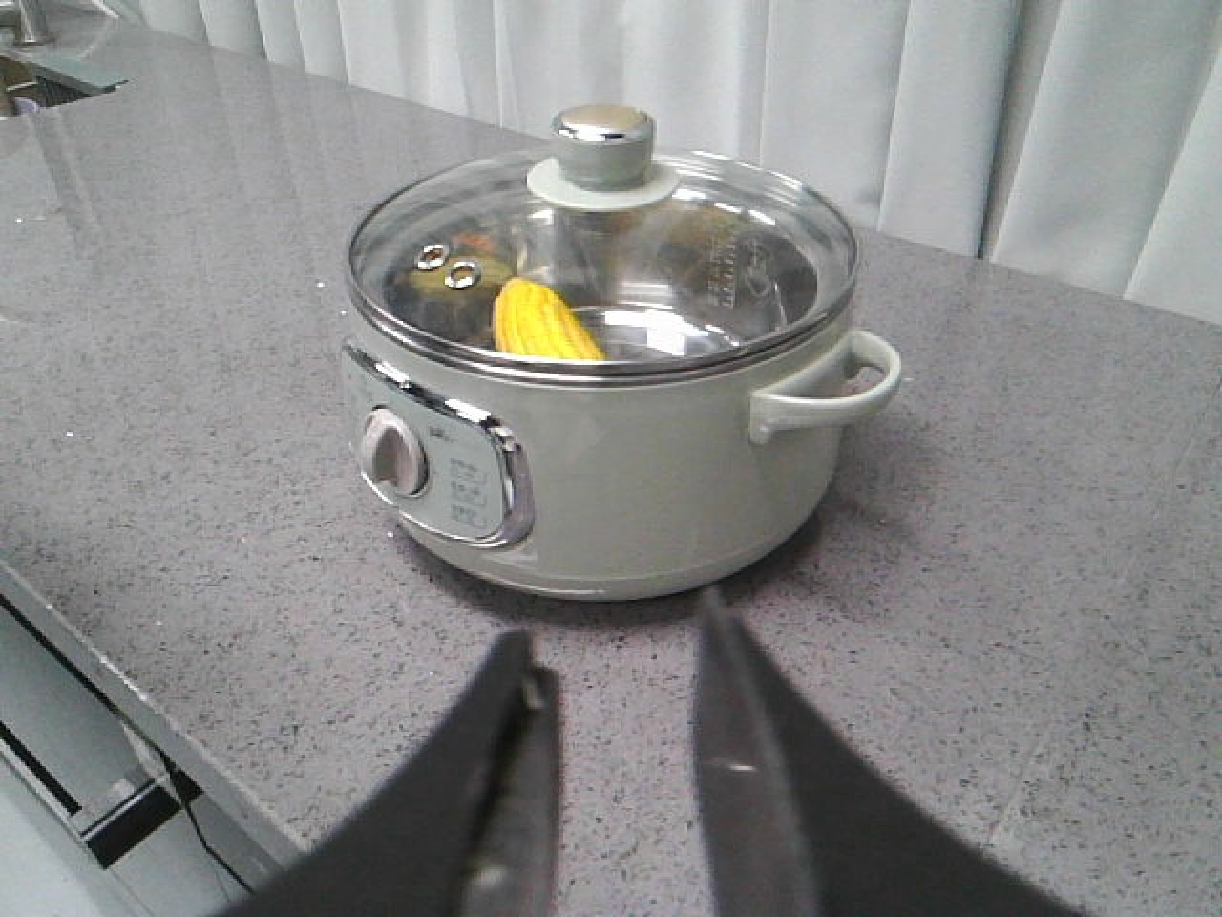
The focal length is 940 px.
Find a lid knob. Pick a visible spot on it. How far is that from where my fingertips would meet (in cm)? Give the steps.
Where the fingertips would meet: at (629, 694), depth ≈ 11.7 cm
Lid knob: at (600, 142), depth ≈ 39.8 cm
Ahead = object depth - fingertip depth = 39.8 - 11.7 = 28.1 cm
Right of the fingertips ≈ -0.5 cm
Down from the fingertips ≈ -15.6 cm
Total distance = sqrt(ahead^2 + right^2 + down^2) = sqrt(28.1^2 + (-0.5)^2 + (-15.6)^2) = 32.1 cm
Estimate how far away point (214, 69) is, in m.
1.179
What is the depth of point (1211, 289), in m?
0.650
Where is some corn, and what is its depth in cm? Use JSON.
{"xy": [531, 319], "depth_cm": 47.6}
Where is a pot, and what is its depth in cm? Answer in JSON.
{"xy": [634, 472], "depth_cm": 37.3}
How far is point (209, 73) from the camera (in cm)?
116.3
